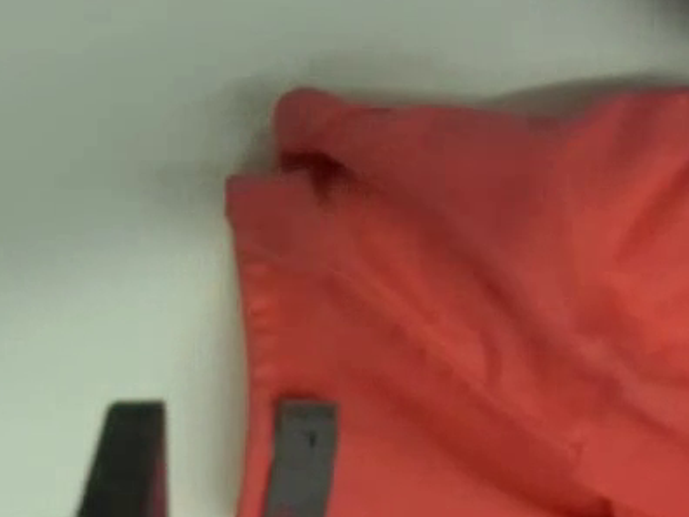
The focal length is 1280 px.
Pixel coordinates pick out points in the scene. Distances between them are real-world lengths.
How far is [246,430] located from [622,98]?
10.7 cm

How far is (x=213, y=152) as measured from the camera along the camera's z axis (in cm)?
27.4

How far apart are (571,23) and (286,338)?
0.301ft

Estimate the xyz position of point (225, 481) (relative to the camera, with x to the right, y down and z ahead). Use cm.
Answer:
(-2.7, 5.0, 28.3)

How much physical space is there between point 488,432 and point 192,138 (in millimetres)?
89

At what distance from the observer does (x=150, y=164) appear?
0.892 feet

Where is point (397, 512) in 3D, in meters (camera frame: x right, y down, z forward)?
(0.011, 0.054, 0.269)

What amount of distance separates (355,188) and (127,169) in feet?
0.166

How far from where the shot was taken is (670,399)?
10.60 inches

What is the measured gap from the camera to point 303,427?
25.9 cm

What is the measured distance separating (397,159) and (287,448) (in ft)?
0.205

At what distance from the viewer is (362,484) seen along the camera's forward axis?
0.266 meters

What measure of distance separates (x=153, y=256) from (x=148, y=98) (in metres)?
0.034

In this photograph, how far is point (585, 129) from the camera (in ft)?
0.867

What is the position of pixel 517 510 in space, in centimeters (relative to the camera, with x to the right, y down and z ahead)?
(3.6, 5.4, 27.4)

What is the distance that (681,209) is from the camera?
0.879ft

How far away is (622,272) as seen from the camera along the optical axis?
0.875 ft

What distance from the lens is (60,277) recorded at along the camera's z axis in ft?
0.894
